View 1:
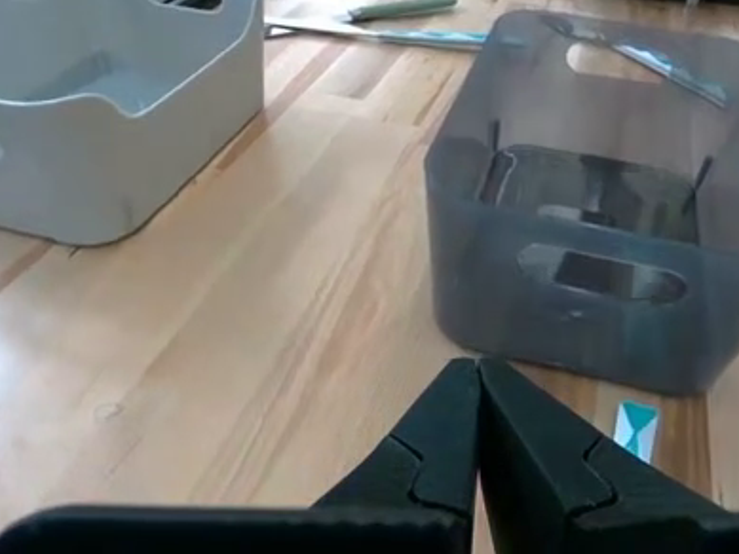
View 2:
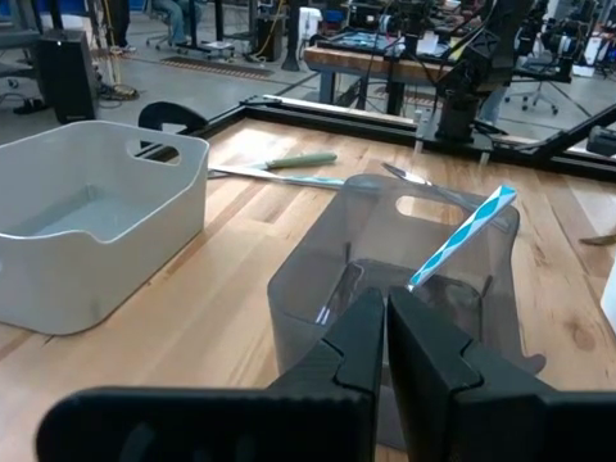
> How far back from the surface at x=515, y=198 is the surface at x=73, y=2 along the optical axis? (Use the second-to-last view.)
0.071 m
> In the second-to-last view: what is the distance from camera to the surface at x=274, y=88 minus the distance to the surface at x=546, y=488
0.382 m
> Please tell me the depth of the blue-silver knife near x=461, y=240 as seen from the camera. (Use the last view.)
0.289 m
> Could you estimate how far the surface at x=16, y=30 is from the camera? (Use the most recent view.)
3.243 m
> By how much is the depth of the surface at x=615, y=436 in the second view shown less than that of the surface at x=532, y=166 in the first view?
0.336 m
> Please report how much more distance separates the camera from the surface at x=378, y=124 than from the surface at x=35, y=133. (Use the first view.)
0.140 m
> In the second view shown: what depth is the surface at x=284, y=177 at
0.532 m
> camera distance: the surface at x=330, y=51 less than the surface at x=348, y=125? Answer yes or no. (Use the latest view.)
no
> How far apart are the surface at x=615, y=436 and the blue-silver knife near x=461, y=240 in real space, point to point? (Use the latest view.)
0.270 m
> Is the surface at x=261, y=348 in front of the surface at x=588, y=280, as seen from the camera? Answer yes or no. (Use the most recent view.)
yes
